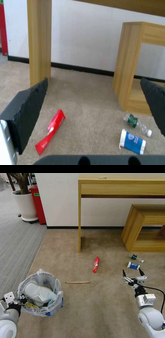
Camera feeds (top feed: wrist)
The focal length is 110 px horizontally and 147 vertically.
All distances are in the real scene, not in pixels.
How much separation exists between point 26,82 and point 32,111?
1.009 metres

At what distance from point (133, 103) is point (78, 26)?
2.781ft

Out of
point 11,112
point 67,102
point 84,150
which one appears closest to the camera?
point 11,112

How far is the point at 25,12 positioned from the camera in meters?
1.207

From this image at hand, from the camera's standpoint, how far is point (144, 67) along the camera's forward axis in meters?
1.346

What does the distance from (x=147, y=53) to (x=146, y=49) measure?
0.048 m

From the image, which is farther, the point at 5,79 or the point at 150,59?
the point at 150,59

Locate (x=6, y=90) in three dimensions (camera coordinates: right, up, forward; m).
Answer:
(-0.575, -0.043, 0.846)

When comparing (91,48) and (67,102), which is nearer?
(67,102)

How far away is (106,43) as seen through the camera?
1283 mm

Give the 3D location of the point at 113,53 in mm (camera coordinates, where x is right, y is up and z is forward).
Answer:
(365, 259, 1311)

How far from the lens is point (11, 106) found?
7.6 cm

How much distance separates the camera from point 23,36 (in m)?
1.274

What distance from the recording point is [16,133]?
6.8cm

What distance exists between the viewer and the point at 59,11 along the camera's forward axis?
1.207 meters

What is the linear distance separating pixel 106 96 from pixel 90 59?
1.621 feet

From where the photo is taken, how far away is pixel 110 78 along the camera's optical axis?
1297 mm

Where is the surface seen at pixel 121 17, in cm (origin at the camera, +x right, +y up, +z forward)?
(42.7, 53.9, 120.0)

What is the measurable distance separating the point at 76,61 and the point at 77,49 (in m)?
0.108

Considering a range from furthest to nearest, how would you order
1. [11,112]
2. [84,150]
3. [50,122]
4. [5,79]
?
[5,79] > [50,122] > [84,150] > [11,112]

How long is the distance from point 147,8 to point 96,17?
502 millimetres

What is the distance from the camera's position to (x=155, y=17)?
3.877ft
